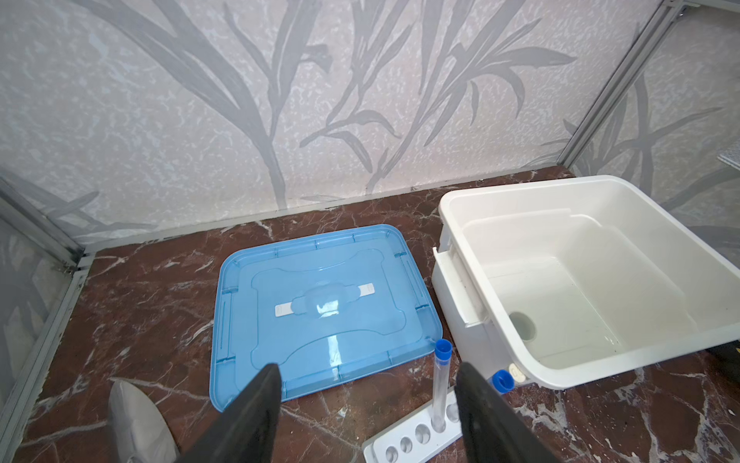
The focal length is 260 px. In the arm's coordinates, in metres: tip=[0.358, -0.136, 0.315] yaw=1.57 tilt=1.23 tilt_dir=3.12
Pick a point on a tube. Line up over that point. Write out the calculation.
Tube: pixel (443, 349)
Spot straight below the gripper: (349, 461)
Gap right in the picture ≈ 0.085 m
Gap up in the picture ≈ 0.067 m
Picture right, in the arm's axes = (cos(yaw), sin(yaw)) = (cos(1.57), sin(1.57)) = (0.001, 1.000)
Picture up, in the arm's axes = (-sin(yaw), cos(yaw)) = (-1.000, 0.001)
Move = gap right * picture right + gap up * picture up = 0.085 * (0.001, 1.000) + 0.067 * (-1.000, 0.001) = (-0.067, 0.085) m
Target = tip + move = (0.358, -0.136) + (-0.067, 0.085) = (0.291, -0.051) m
Length of the move = sqrt((-0.067)^2 + 0.085^2) = 0.108 m
Already lined up (within 0.02 m)? 0.108 >= 0.02, so no
